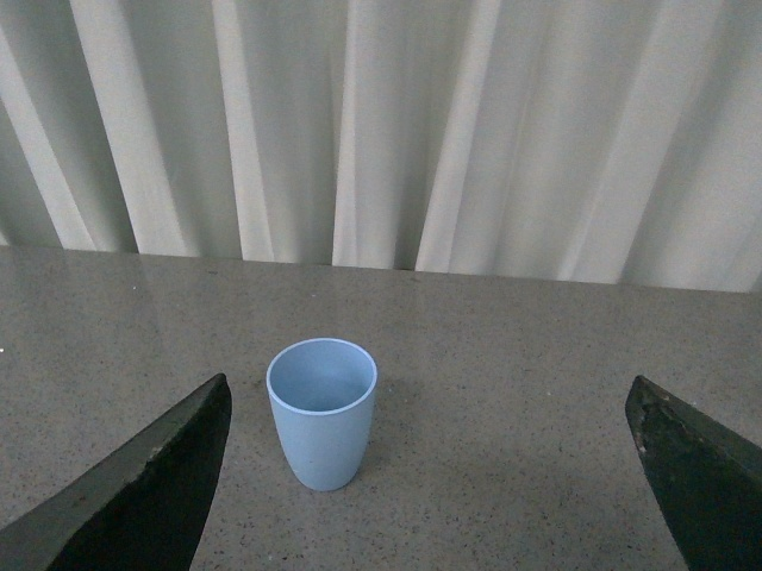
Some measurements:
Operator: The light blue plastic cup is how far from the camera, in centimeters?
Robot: 39.0
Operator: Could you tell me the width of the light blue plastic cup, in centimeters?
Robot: 6.9
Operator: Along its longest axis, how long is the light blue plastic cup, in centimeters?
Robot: 11.8
